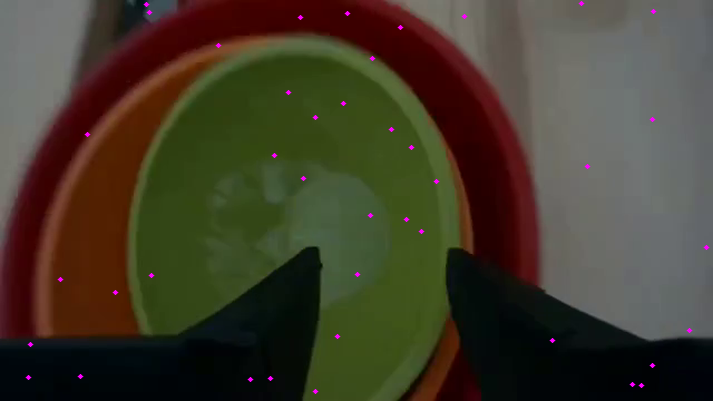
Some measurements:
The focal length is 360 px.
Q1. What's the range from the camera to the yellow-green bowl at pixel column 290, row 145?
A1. About 232 millimetres from the camera.

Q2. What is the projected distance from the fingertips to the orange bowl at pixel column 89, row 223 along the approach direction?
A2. Something like 90 millimetres.

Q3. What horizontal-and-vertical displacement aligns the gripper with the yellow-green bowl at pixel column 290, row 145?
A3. Roughly 55 millimetres left and 11 millimetres up.

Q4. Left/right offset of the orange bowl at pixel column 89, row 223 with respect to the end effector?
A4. Roughly 164 millimetres left for the orange bowl at pixel column 89, row 223.

